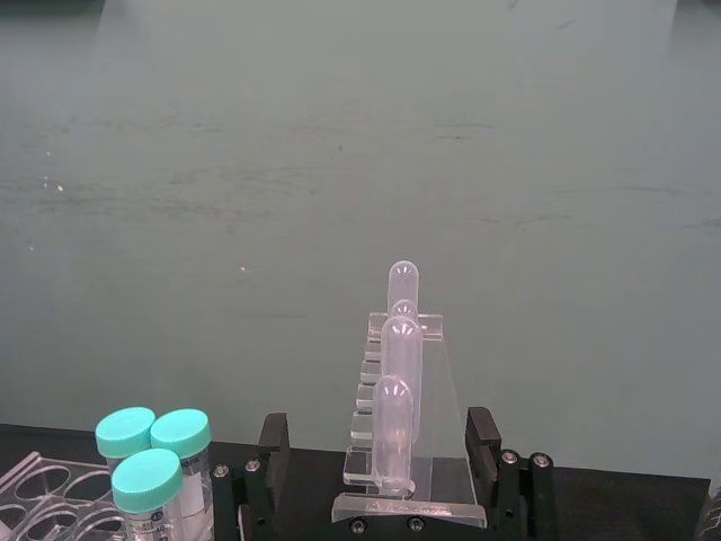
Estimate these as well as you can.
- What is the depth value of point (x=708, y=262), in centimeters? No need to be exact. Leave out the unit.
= 65
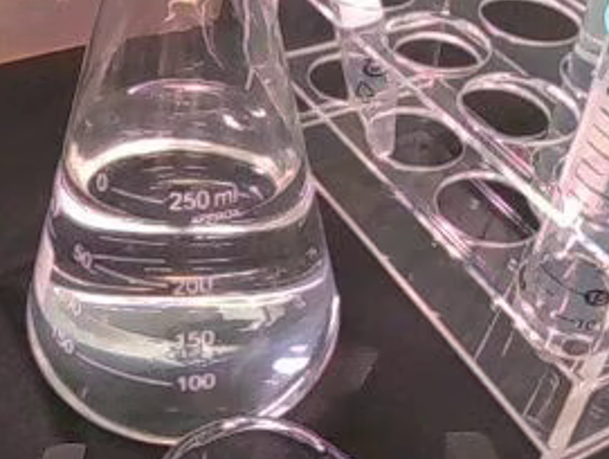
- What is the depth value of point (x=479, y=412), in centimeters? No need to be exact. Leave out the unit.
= 24
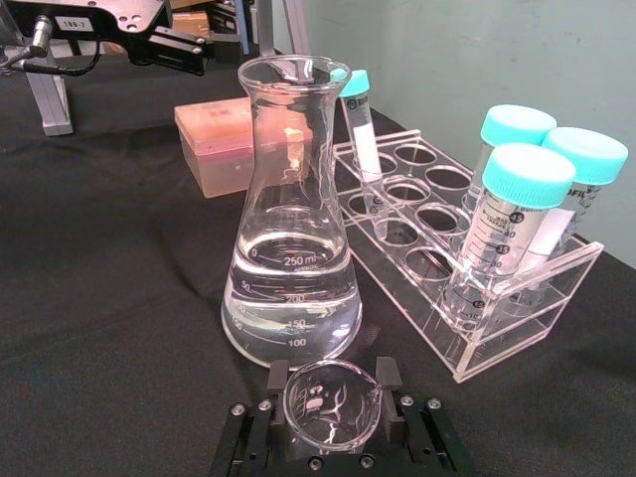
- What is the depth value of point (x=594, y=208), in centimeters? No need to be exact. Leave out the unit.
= 66
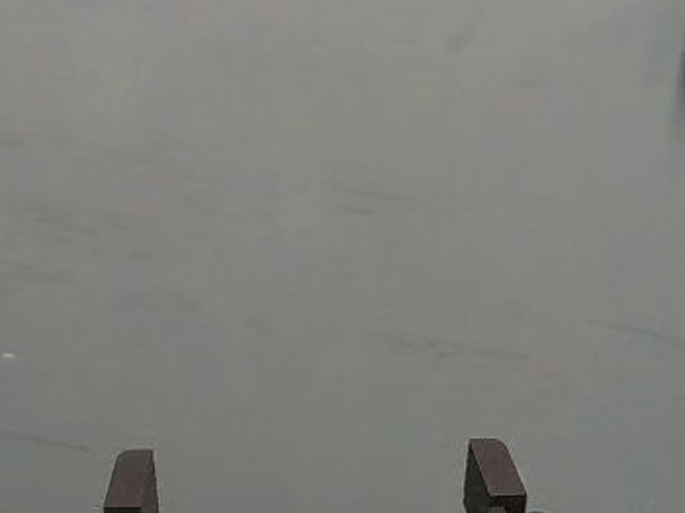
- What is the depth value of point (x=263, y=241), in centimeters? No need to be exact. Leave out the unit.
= 77
